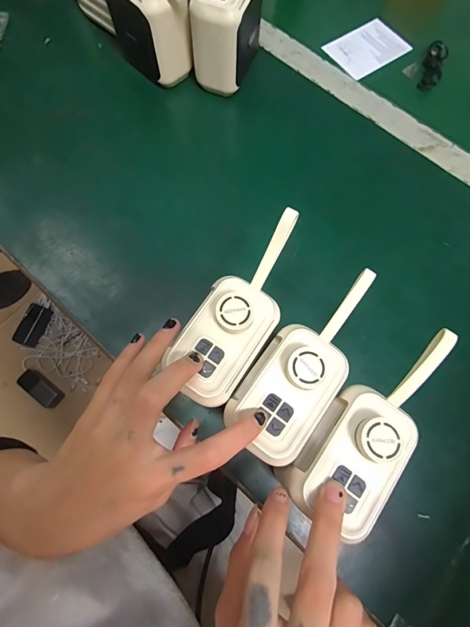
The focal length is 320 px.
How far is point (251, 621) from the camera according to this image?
0.152 m

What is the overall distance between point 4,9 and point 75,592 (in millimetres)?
642

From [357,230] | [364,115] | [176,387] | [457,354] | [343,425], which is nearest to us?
[176,387]

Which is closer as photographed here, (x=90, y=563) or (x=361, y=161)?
(x=90, y=563)

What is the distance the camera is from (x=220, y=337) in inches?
8.34

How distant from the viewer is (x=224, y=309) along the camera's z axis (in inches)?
8.13

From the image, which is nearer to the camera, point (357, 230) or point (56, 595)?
point (56, 595)

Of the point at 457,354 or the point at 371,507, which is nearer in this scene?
the point at 371,507

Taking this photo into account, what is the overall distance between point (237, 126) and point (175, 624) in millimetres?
483

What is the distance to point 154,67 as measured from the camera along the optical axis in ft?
1.209

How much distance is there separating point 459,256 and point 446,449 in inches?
7.46

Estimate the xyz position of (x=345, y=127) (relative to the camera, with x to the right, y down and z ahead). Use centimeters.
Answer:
(13.1, -22.0, 38.0)

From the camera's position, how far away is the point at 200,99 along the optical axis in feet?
1.308

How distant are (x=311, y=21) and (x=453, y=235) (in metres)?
0.639

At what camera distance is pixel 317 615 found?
14.9 cm

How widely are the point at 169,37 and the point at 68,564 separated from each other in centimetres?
47.1

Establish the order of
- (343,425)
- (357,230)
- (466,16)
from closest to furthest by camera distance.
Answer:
(343,425)
(357,230)
(466,16)

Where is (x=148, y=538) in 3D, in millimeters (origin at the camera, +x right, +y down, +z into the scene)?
(-93, 241, 345)

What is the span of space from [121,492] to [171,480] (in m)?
0.029

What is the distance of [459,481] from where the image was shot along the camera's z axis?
0.907ft

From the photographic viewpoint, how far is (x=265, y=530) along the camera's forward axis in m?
0.169

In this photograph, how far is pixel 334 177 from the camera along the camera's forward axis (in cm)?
36.8

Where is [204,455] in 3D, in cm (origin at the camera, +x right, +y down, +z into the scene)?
(-1.6, 7.6, 17.2)
